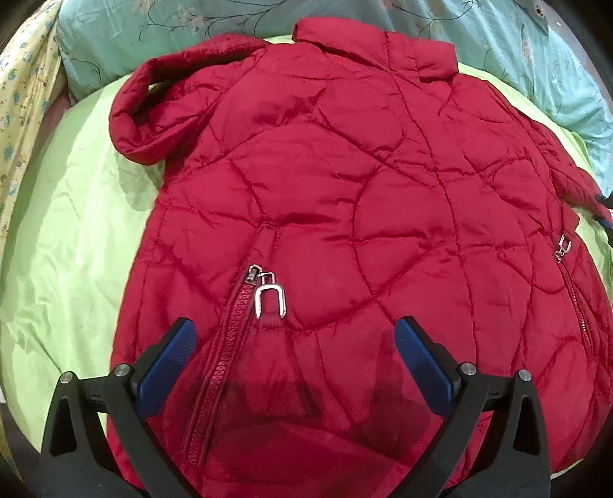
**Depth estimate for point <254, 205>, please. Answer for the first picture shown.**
15.7cm

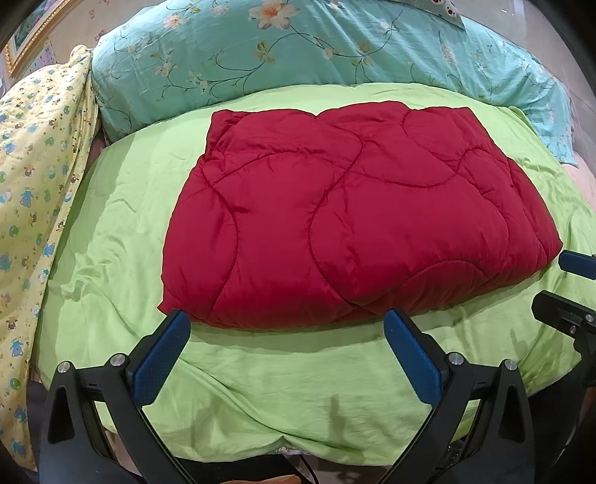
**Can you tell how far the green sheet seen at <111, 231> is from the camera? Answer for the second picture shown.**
33.3cm

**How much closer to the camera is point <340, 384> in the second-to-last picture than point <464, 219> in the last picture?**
4.5cm

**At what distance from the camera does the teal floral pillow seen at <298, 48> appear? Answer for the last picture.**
40.9cm

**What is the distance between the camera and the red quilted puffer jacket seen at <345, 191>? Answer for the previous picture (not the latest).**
15.5cm

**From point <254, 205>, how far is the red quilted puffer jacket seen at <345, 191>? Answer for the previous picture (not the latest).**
6.2cm

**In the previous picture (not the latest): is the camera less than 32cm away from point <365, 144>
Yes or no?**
yes

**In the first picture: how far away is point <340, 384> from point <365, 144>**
17.1cm

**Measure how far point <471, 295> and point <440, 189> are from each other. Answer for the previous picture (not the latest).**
8.7cm

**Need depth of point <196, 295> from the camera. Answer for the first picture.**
13.1cm

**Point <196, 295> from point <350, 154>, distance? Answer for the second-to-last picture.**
14.6cm

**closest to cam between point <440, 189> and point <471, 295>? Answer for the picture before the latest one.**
point <471, 295>

